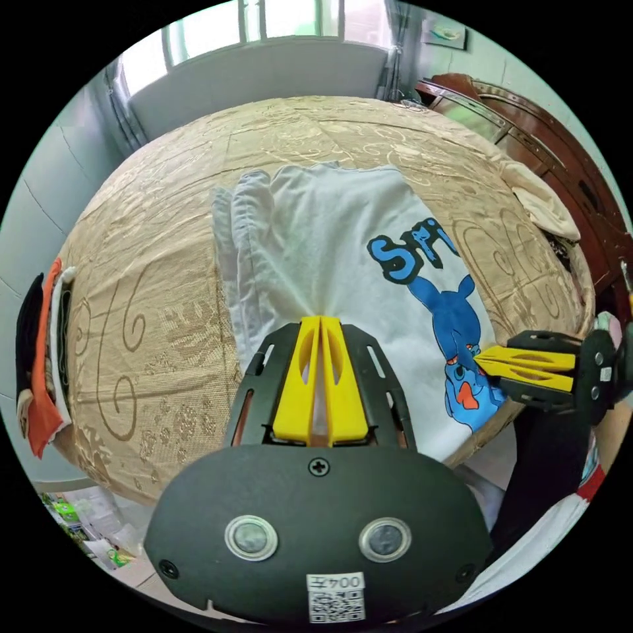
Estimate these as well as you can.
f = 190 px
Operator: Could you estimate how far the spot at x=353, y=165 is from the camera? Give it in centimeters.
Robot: Around 50.5 cm.
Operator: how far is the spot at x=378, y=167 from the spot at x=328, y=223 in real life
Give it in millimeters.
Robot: Around 395 mm.
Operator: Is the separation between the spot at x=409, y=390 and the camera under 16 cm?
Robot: No.
